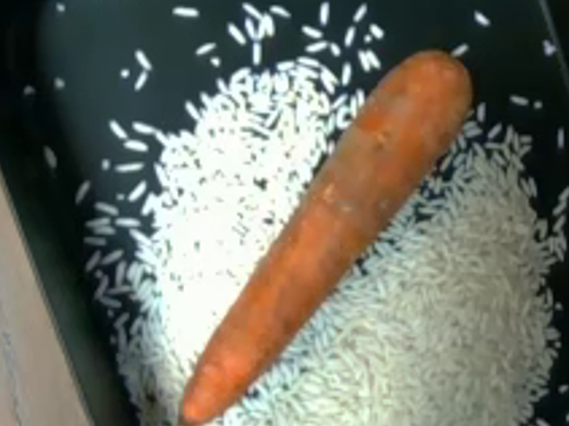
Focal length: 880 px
**What's the z-distance of the surface at 346,106 from the camera? Give it in cm. Reply in plain English.**
The camera is 27.3 cm from the surface at 346,106.

**How far are the surface at 505,57 and the surface at 82,208 from each other? Give it in cm. Reply in plain English.**
Roughly 14.1 cm in a straight line.

**What's the depth of the surface at 505,57 in this frame? Give it in cm. Reply in plain English.**
It's 28.4 cm away.

**Is the surface at 120,292 less than 10 cm away from where the picture was taken?**
No

**Estimate the distance between the camera and the surface at 146,90. Give it in cm. Reply in plain English.**
Approximately 26.3 cm.

**How much distance separates the camera from the surface at 82,208? Give it in cm. Reply in plain English.**
The surface at 82,208 sits about 25.9 cm away.

**Depth reading at the surface at 484,31? Give it in cm. Reply in plain English.**
28.3 cm or so.

